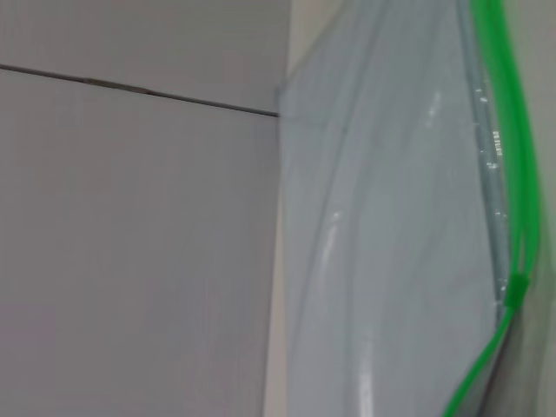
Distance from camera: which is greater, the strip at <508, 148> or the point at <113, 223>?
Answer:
the point at <113, 223>
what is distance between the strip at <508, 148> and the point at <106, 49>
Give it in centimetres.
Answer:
about 30cm
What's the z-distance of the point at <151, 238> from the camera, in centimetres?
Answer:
about 43cm
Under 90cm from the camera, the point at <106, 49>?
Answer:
yes
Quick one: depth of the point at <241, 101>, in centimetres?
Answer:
about 46cm
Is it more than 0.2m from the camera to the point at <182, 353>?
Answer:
yes
